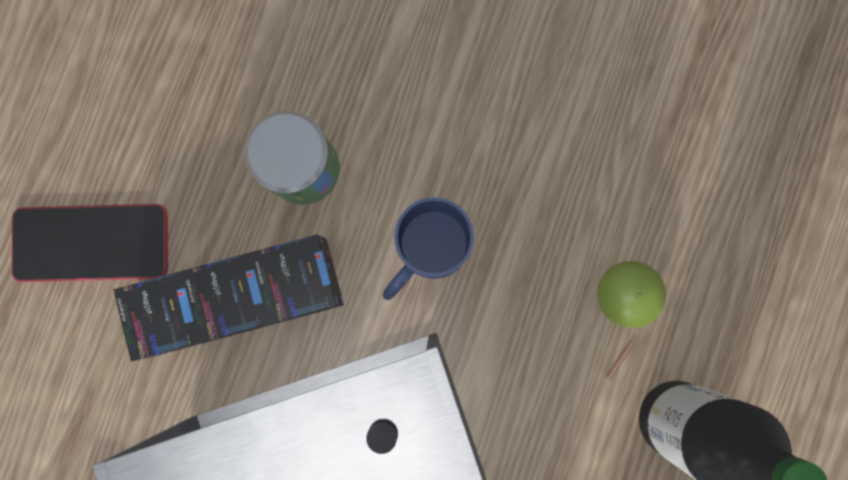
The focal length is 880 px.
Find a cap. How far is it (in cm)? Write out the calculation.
Pixel: (382, 436)
Edges: (374, 452), (390, 420)
Size in pixels = sqrt((390 - 374)^2 + (452 - 420)^2) = 36 px
Actual size: about 2.4 cm
Depth = focal length * actual size / size in pixels = 880 * 2.4 / 36 = 58.7 cm
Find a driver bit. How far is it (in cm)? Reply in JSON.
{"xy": [620, 360], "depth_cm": 86.5}
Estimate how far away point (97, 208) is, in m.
0.878
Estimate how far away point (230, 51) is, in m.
0.895
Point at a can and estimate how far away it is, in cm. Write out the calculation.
Pixel: (292, 157)
Edges: (265, 186), (321, 130)
Size in pixels = sqrt((321 - 265)^2 + (186 - 130)^2) = 79 px
Actual size: about 7.0 cm
Depth = focal length * actual size / size in pixels = 880 * 7.0 / 79 = 78.0 cm
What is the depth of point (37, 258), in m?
0.876
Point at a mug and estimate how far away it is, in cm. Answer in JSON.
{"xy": [430, 241], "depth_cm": 87.6}
